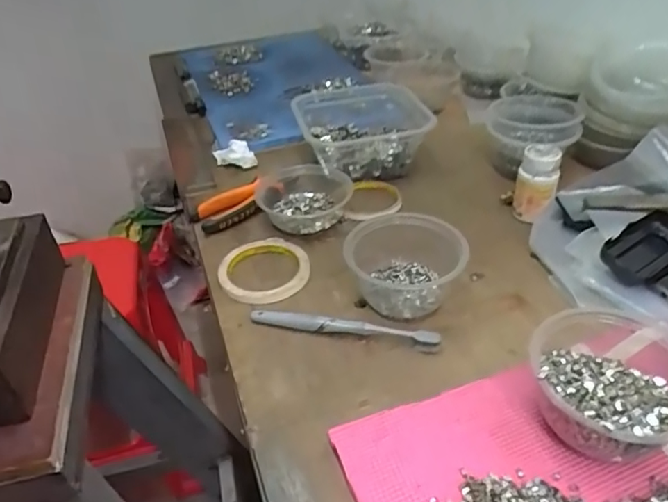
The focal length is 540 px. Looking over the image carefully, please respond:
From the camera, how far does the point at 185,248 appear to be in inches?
64.24

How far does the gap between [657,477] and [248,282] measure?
1.273 ft

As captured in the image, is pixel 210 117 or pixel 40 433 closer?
pixel 40 433

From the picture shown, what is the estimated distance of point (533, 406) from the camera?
0.417 metres

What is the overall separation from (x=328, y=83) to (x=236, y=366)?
61.8cm

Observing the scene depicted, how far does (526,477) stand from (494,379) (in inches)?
3.30

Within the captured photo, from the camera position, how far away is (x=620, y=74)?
0.678m

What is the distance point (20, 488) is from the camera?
474mm

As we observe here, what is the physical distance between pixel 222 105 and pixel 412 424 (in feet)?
2.035

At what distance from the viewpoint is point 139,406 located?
848mm

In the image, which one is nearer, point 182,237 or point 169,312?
point 169,312

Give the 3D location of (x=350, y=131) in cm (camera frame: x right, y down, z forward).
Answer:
(2.3, -17.2, 77.2)

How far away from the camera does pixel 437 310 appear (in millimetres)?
521

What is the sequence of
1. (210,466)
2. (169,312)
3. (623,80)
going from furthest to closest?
1. (169,312)
2. (210,466)
3. (623,80)

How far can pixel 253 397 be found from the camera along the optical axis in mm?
456

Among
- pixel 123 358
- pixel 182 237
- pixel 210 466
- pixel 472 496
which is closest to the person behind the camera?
pixel 472 496

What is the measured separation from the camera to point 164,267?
1607mm

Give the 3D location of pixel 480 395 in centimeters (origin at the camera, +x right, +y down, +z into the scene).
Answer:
(11.7, 11.5, 43.0)

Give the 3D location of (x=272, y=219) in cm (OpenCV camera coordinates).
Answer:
(-7.4, -3.8, 64.6)

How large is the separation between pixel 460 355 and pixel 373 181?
0.292 metres

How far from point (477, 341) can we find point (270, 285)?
21.2cm

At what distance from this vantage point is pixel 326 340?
50.2cm

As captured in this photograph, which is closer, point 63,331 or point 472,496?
point 472,496
